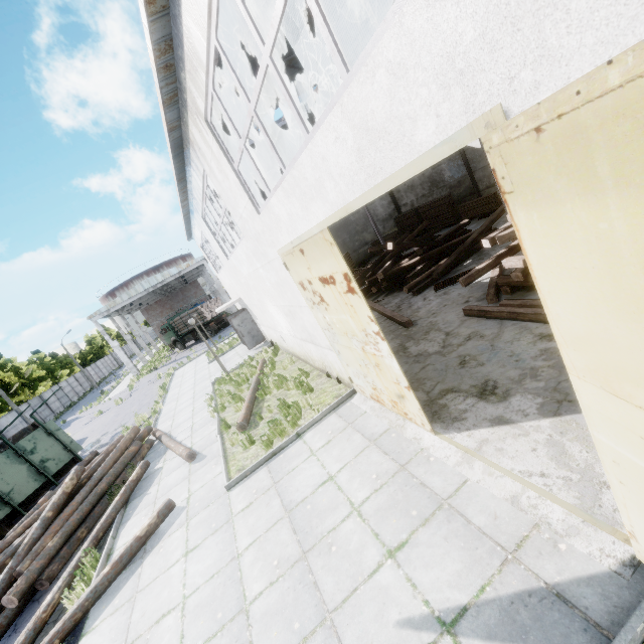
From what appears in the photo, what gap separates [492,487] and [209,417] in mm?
10598

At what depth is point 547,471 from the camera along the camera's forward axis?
399 cm

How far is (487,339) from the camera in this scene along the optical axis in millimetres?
7277

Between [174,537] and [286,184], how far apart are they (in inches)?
290

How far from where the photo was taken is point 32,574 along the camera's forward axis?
7.27m

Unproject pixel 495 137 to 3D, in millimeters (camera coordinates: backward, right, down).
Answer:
(-1870, 1008, -1072)

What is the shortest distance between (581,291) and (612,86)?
106 cm

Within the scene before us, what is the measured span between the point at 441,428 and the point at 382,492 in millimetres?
1471

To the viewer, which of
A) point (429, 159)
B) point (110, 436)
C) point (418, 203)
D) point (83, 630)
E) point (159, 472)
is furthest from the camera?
point (418, 203)

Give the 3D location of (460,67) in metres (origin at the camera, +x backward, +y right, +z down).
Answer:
(-1.97, 0.85, -1.56)

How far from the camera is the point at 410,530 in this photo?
14.1 ft

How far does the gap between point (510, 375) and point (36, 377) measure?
60110mm

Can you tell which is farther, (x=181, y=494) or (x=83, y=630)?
(x=181, y=494)

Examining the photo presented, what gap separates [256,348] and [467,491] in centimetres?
1582

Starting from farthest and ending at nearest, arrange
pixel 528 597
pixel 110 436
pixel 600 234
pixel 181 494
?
pixel 110 436 > pixel 181 494 > pixel 528 597 > pixel 600 234

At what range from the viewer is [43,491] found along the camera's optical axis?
13.7 metres

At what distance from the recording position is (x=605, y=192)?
1422 mm

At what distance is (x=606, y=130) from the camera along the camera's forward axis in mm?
1285

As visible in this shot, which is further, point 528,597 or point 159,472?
point 159,472

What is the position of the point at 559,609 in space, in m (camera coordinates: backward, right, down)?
(-2.93, 2.17, 2.62)

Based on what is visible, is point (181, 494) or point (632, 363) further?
point (181, 494)

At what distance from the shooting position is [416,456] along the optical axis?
213 inches

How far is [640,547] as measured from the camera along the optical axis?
2742mm
